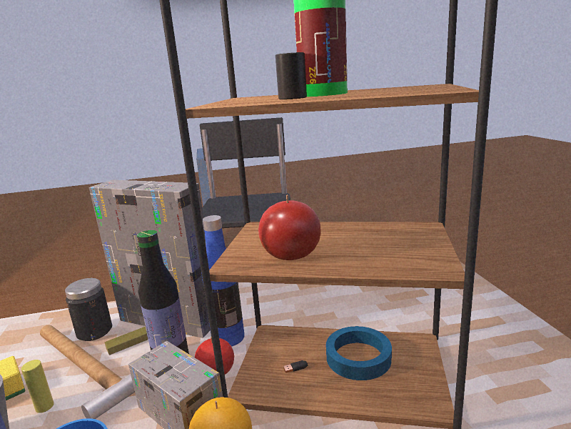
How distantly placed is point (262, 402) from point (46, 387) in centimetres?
32.1

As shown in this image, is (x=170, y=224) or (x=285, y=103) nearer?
(x=285, y=103)

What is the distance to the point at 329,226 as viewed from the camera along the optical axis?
651mm

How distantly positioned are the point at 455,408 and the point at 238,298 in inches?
14.57

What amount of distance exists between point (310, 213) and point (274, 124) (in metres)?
1.600

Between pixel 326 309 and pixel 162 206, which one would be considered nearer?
pixel 162 206

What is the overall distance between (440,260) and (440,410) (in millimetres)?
207

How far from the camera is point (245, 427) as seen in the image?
49.1 centimetres

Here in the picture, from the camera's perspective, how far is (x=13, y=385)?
0.639m

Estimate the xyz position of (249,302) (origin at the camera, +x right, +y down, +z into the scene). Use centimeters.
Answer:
(-7.6, 18.4, 86.2)

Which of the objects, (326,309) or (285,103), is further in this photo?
(326,309)

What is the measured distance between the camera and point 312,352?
677mm

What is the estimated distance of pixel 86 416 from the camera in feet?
1.927

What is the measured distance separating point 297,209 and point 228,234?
2.468 metres

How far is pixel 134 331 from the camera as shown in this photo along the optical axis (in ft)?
2.510

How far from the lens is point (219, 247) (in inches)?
26.74

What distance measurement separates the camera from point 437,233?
593mm

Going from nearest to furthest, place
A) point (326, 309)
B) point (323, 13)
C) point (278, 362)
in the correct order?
point (323, 13) < point (278, 362) < point (326, 309)

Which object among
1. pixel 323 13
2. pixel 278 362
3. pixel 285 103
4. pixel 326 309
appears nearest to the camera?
pixel 285 103

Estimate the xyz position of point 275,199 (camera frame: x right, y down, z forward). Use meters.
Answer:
(-0.052, -0.074, 2.069)

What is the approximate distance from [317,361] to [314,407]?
9.5 centimetres

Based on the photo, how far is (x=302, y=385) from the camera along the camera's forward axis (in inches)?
23.99

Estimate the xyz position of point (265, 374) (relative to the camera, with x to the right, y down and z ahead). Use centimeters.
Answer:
(-3.2, 24.8, 63.7)
